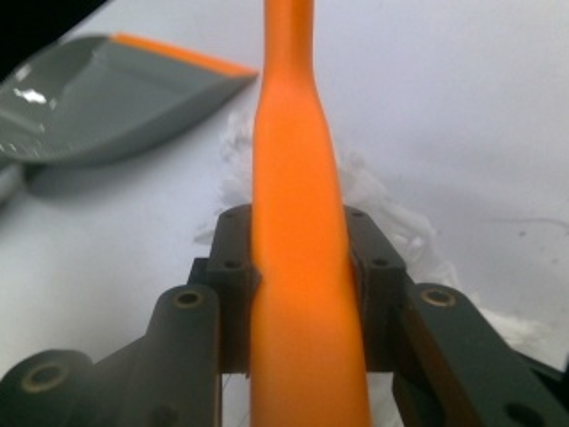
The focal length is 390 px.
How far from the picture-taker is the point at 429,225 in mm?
169

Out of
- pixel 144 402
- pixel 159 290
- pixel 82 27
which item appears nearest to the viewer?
pixel 144 402

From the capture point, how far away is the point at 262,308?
7.9 centimetres

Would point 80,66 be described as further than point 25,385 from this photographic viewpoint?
Yes

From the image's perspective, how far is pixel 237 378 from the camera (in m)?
0.146

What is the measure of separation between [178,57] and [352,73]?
0.136 m

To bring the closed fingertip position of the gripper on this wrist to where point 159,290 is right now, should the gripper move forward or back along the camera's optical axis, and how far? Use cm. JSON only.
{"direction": "forward", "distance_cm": 6.8}

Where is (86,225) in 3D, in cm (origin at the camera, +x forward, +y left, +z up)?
(21.7, 11.6, -0.7)

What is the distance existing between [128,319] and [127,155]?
0.109 metres

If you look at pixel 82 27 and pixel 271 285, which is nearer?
pixel 271 285

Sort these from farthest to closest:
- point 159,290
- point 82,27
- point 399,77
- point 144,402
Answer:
point 82,27 → point 399,77 → point 159,290 → point 144,402

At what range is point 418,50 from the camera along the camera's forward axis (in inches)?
9.32

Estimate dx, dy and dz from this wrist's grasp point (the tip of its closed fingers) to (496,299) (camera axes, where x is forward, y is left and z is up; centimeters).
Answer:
(3.4, -7.7, -2.5)

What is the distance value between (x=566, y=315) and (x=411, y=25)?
19.4 centimetres

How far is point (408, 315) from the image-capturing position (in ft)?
0.233

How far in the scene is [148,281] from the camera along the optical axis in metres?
0.185

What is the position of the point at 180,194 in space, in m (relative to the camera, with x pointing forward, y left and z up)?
(0.214, 0.059, 0.010)

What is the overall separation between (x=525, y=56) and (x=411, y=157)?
0.090 m

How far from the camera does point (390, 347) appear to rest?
80 millimetres

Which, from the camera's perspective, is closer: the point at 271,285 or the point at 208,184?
the point at 271,285

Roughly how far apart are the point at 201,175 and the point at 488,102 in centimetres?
15.5

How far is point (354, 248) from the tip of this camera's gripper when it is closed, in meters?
0.030

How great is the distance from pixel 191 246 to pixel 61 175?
0.415ft

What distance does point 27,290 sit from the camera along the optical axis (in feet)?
0.652

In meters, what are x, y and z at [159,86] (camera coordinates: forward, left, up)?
(0.277, 0.092, 0.093)

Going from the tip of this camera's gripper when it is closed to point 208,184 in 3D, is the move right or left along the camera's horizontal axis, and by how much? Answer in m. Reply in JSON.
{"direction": "left", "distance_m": 0.043}

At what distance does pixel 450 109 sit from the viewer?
0.670ft
